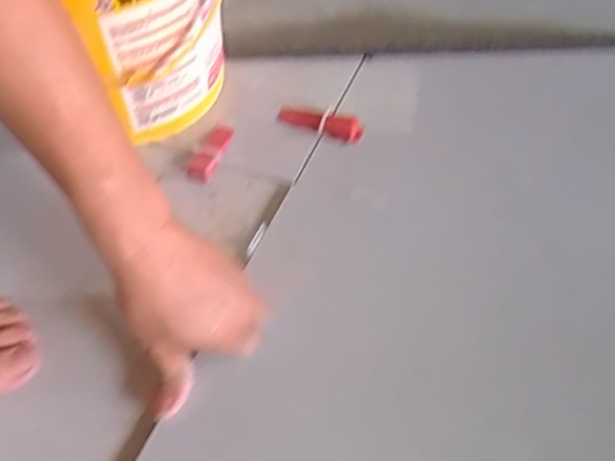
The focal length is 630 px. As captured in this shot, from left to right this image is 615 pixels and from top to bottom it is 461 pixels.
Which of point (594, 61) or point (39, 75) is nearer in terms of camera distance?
point (39, 75)

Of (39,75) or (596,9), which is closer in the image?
(39,75)

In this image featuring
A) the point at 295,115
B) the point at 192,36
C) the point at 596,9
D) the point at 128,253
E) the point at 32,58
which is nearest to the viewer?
the point at 32,58

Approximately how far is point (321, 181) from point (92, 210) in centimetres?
30.0

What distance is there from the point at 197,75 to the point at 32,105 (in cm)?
25.8

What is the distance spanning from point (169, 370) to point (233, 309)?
6.7cm

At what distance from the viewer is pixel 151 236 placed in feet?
1.308

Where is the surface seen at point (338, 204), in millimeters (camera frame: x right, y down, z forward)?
(32, -26, 647)

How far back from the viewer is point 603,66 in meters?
0.743

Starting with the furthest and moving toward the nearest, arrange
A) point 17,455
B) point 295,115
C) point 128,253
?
point 295,115, point 17,455, point 128,253

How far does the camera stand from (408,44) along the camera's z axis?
74.8 cm

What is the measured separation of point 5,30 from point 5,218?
0.763 ft

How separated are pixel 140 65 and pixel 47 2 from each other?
7.30 inches

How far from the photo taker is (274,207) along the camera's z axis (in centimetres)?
58.1

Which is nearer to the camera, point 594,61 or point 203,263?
point 203,263

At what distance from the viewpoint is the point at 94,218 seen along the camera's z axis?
392mm

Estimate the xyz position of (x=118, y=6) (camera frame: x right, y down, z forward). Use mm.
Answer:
(-148, -176, 498)

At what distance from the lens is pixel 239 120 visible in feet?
2.130

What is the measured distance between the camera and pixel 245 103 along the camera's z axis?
0.667 m

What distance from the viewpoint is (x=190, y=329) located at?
0.419 meters

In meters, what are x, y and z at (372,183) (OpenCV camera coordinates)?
(0.064, -0.047, 0.630)

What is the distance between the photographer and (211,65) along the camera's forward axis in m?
0.624
